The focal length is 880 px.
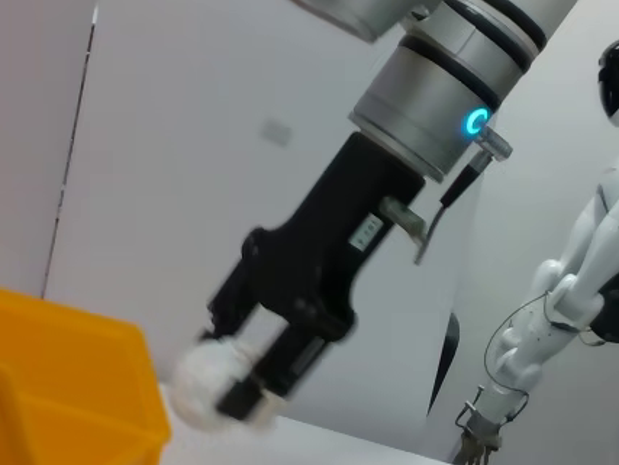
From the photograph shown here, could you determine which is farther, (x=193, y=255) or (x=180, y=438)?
(x=193, y=255)

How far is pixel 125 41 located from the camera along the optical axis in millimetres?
863

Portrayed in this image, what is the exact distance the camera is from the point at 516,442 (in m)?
2.528

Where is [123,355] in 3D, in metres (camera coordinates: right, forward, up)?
(-0.113, 0.537, -0.075)

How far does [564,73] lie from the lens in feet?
8.209

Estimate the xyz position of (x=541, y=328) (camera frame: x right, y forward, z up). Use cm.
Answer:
(51.5, 196.3, -21.3)

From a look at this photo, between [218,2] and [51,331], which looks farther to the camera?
[218,2]

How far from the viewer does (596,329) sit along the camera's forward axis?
2.011m

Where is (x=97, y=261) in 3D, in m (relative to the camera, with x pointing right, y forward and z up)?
(-0.212, 0.886, -0.029)

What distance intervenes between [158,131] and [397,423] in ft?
1.213

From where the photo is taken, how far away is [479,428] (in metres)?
2.112

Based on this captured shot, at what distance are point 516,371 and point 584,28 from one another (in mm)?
1055

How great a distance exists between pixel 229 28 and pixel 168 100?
91mm

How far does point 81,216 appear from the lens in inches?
34.80

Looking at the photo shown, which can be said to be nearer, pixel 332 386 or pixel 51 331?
pixel 51 331

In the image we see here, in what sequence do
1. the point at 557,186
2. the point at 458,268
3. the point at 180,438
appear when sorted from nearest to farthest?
the point at 180,438, the point at 458,268, the point at 557,186

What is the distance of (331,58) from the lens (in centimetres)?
84.3

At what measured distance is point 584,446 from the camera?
249.4 centimetres

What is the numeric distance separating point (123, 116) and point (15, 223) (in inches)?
5.88

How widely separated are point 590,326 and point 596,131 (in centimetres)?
72.1

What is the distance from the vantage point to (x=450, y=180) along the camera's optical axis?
833 mm

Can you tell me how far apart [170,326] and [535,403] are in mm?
1854

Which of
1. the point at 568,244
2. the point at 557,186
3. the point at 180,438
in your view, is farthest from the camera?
the point at 557,186
